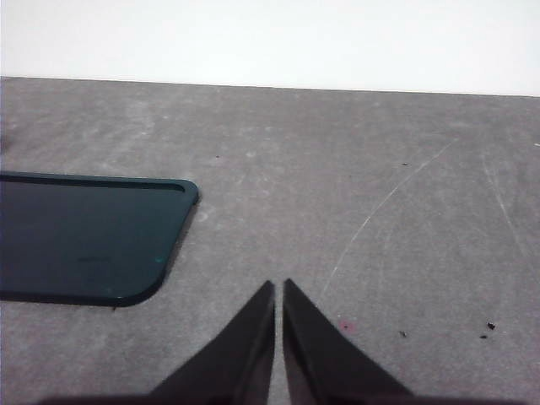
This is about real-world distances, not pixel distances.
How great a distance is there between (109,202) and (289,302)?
310 mm

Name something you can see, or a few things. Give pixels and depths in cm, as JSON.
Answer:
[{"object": "dark tray", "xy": [85, 245], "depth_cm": 31.2}]

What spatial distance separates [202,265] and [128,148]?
0.238m

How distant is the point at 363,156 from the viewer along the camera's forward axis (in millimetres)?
466

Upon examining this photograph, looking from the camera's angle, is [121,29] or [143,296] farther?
[121,29]

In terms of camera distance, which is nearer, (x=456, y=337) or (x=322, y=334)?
(x=322, y=334)

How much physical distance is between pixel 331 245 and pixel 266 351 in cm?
23.0

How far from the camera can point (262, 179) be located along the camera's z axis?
1.359 feet

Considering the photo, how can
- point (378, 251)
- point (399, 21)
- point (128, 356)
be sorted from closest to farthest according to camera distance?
point (128, 356) < point (378, 251) < point (399, 21)

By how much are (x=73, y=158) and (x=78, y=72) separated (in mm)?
327

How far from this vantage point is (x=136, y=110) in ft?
1.880

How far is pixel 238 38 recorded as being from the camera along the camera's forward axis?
0.638 metres

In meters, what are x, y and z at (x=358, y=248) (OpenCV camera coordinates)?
(0.069, 0.040, 0.321)

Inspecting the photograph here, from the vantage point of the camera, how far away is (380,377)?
7.1cm

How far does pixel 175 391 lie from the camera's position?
6.8 centimetres

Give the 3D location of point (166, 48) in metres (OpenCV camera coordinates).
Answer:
(-0.188, -0.262, 0.654)

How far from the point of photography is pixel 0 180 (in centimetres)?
39.1

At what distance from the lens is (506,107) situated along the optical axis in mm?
626
